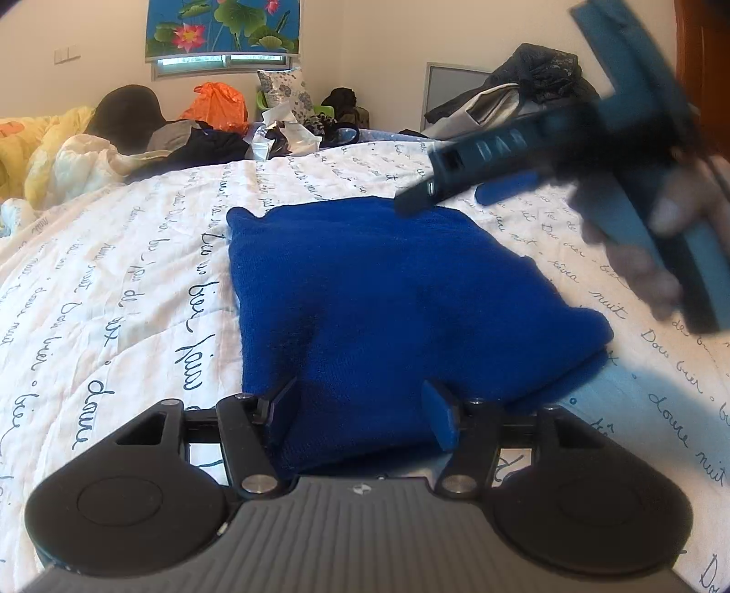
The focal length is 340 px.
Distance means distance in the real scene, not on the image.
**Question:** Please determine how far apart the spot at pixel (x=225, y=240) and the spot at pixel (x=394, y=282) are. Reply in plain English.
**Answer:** Just about 181 mm.

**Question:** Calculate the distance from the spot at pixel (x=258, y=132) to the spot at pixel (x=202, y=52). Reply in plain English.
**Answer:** 1652 mm or so.

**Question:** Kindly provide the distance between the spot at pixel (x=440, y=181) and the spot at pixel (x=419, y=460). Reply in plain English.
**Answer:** Around 123 mm, point to point.

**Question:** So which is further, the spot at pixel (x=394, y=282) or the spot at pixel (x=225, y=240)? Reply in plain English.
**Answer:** The spot at pixel (x=225, y=240) is farther.

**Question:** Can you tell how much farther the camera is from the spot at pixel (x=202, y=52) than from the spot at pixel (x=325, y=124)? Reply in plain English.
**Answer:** 600 mm farther.

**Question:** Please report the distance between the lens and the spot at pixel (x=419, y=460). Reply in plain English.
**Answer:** It's 133 mm away.

